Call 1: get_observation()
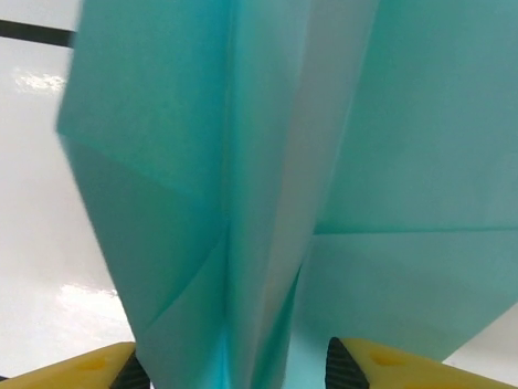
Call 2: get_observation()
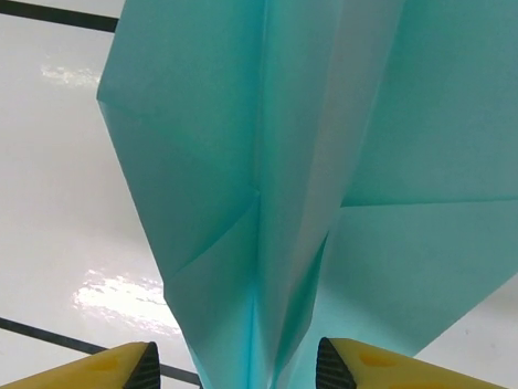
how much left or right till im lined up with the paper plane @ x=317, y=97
right: 0.7 inches
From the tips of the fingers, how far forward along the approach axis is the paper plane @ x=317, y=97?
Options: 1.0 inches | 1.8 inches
1.0 inches
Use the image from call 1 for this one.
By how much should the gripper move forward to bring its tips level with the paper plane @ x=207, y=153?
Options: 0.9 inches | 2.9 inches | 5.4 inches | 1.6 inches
0.9 inches
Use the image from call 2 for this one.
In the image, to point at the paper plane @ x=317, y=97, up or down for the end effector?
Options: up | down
up
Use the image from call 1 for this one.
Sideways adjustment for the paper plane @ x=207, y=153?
left: 0.3 inches
